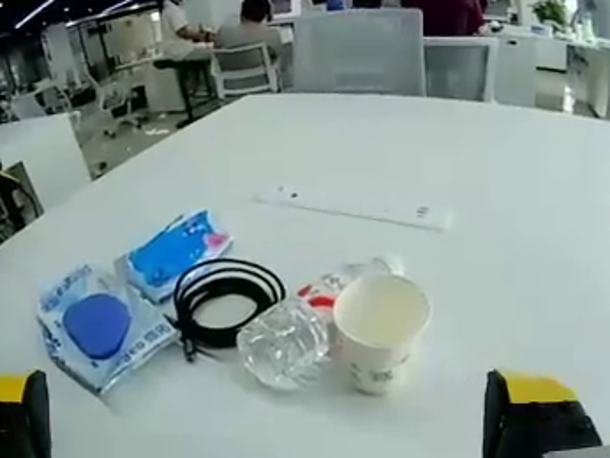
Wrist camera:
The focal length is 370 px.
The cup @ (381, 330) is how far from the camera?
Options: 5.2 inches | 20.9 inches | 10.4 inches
10.4 inches
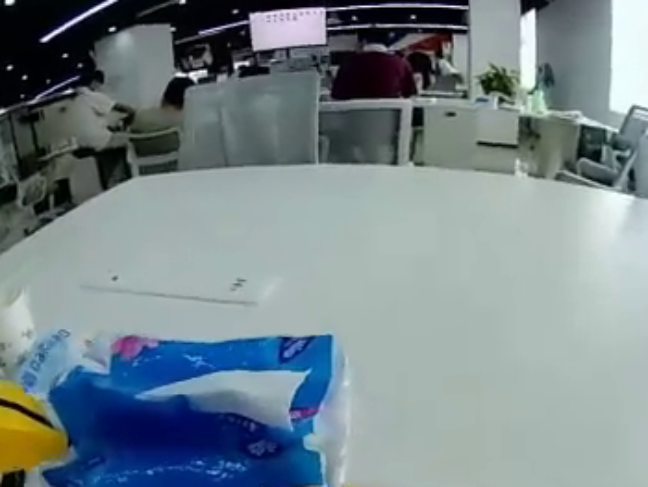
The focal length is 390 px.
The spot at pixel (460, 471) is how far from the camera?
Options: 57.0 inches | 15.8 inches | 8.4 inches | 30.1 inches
8.4 inches
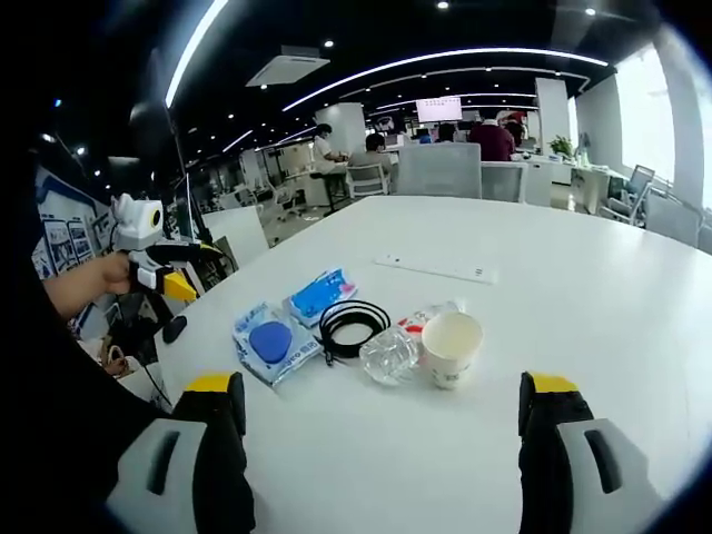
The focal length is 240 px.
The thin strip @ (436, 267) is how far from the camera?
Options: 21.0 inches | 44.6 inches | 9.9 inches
21.0 inches
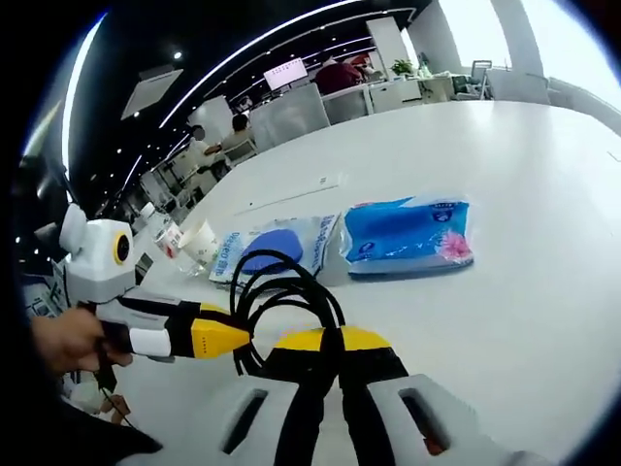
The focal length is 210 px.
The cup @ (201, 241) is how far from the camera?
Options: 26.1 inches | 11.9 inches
11.9 inches
